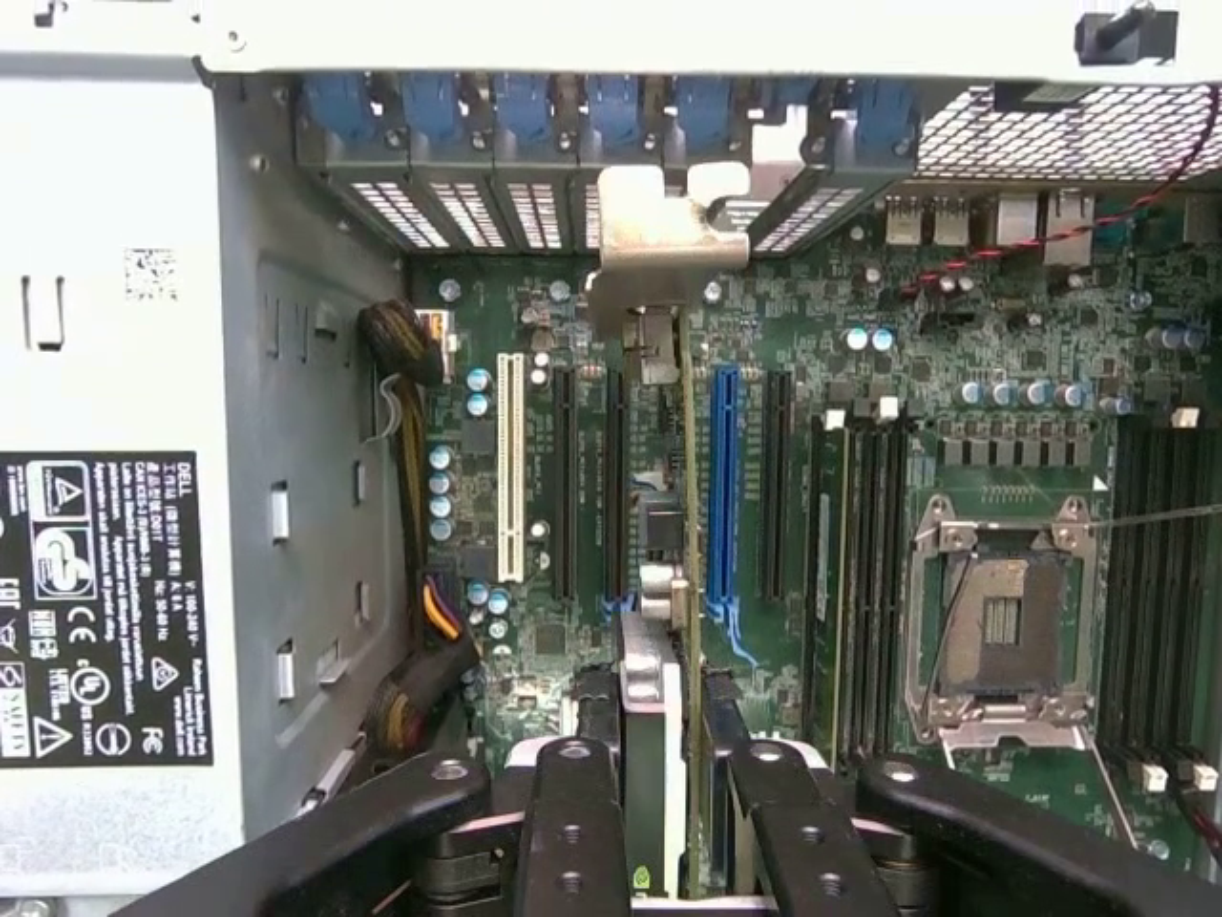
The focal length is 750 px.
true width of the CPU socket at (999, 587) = 3.0 inches
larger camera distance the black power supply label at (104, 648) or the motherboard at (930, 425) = the motherboard
